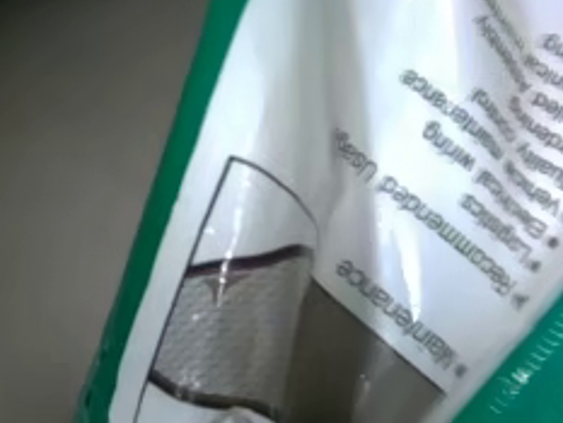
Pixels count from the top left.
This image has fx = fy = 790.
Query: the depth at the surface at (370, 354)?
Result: Close to 4.6 inches.
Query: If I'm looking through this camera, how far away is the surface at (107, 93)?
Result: The surface at (107, 93) sits about 4.8 inches away.
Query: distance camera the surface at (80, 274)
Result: Looks like 4.8 inches.
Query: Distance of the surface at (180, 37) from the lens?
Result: 4.9 inches or so.
